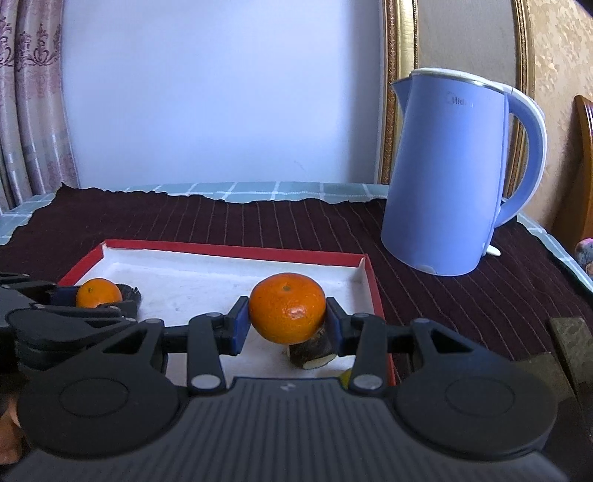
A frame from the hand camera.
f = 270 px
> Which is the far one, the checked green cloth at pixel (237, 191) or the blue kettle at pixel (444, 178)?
the checked green cloth
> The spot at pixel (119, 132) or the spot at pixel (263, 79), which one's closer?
the spot at pixel (263, 79)
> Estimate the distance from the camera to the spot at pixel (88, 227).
0.403 meters
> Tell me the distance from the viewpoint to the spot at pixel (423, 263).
0.297 meters
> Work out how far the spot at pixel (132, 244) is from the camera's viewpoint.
0.292 meters
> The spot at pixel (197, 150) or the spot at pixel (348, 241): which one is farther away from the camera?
the spot at pixel (197, 150)
